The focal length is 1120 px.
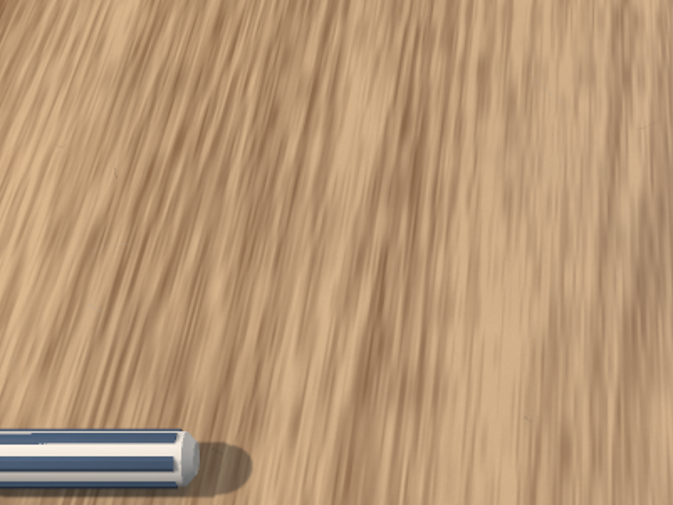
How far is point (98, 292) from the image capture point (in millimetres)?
374

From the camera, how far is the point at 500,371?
34.8cm

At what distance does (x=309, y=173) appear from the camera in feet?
1.308

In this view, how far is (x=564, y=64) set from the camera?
1.386 feet

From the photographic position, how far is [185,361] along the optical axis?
1.171 ft

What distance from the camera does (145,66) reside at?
43.5 cm

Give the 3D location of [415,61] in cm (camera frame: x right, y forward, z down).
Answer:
(3.0, 42.8, -7.3)

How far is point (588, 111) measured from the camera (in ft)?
1.339

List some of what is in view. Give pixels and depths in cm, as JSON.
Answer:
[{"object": "screwdriver", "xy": [20, 458], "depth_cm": 32.3}]

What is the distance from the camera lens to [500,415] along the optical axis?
0.340 m

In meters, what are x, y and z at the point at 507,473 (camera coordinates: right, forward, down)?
(0.050, 0.329, 0.064)
